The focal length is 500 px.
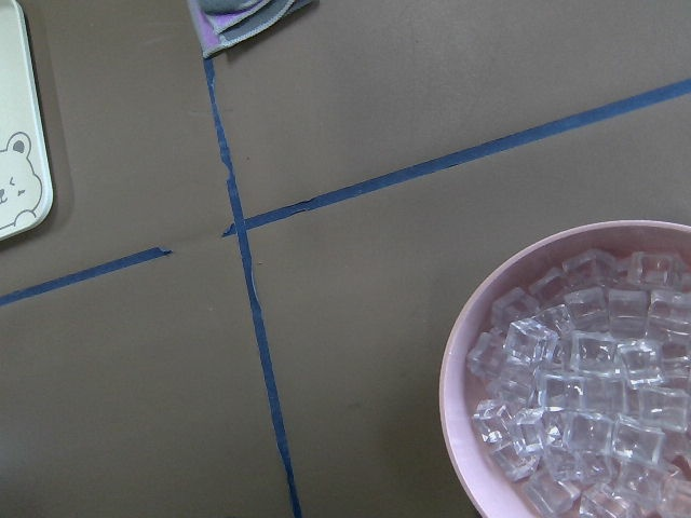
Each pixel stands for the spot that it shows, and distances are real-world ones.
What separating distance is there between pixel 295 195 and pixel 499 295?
197 mm

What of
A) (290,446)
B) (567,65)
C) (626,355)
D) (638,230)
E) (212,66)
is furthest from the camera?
(212,66)

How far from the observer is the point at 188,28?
478 mm

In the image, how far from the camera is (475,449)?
0.317 m

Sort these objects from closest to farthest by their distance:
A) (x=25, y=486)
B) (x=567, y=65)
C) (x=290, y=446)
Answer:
1. (x=567, y=65)
2. (x=290, y=446)
3. (x=25, y=486)

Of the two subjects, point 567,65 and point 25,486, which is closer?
point 567,65

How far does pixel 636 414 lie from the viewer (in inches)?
11.63

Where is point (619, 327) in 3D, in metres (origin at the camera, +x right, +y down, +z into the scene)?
(0.166, 0.043, 0.304)

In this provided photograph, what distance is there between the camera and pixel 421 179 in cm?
40.1

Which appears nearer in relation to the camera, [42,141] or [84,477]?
[84,477]

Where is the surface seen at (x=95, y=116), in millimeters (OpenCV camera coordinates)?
(-254, -143, 505)

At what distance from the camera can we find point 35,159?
0.522 metres

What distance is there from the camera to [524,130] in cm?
38.0

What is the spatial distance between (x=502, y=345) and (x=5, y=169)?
1.750 ft

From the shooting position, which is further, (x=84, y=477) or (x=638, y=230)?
(x=84, y=477)

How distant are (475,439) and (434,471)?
0.077m

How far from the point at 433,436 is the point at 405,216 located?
173 millimetres

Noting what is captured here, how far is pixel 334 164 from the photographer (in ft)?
1.391

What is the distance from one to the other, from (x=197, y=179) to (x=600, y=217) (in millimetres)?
341

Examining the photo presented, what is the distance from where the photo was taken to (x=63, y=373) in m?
0.495

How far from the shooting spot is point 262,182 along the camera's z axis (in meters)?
0.443

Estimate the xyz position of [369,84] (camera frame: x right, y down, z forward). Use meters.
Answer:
(0.019, -0.145, 0.419)

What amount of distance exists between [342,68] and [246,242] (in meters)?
0.172
